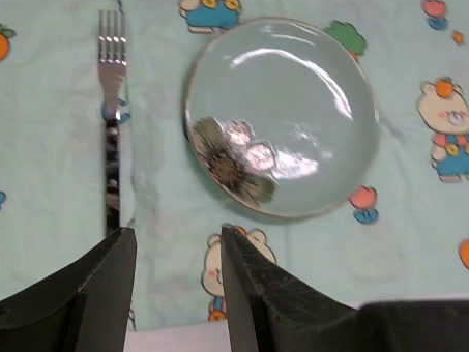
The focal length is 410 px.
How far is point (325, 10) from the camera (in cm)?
43.4
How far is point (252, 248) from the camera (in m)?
0.116
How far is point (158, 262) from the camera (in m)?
0.360
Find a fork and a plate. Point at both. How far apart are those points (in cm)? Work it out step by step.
Fork: pixel (111, 112), depth ~ 36.7 cm
Plate: pixel (282, 112), depth ~ 40.4 cm
Gap in the image plane ~ 16.3 cm
Depth gap = 40.4 - 36.7 = 3.7 cm
Straight-line distance = sqrt(gap in the image plane**2 + depth gap**2) = sqrt(16.3**2 + 3.7**2) = 16.7 cm
